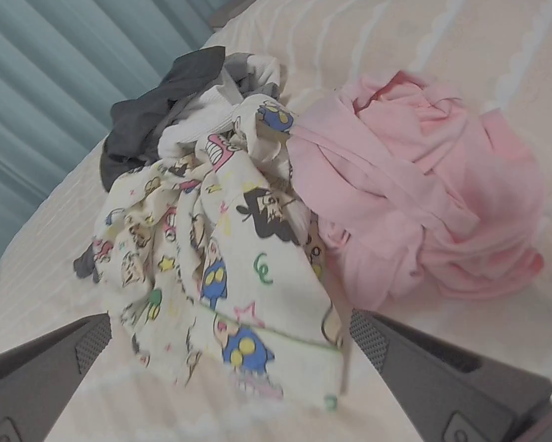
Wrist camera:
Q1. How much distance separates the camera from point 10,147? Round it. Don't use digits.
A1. eighty-six centimetres

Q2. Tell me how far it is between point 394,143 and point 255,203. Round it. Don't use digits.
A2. ten centimetres

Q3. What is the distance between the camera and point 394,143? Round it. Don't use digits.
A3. fourteen centimetres

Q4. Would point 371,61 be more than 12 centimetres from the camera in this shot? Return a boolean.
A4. true

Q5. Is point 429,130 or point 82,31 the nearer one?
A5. point 429,130

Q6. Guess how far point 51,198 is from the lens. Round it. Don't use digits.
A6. eighty-six centimetres

